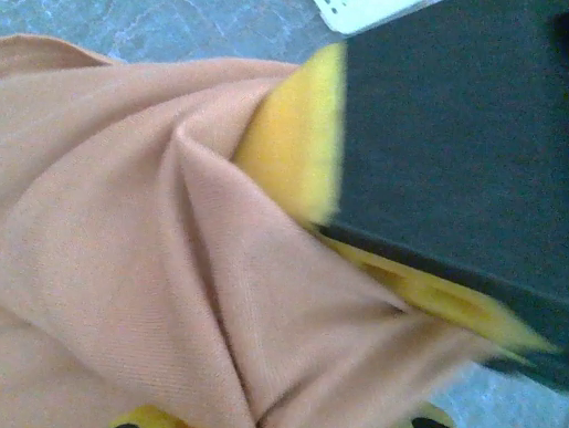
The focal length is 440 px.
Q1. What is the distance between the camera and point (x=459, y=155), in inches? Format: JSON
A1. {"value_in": 2.4}

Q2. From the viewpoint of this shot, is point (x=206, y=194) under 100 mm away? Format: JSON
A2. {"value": true}

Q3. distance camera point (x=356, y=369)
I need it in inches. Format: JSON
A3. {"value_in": 2.8}

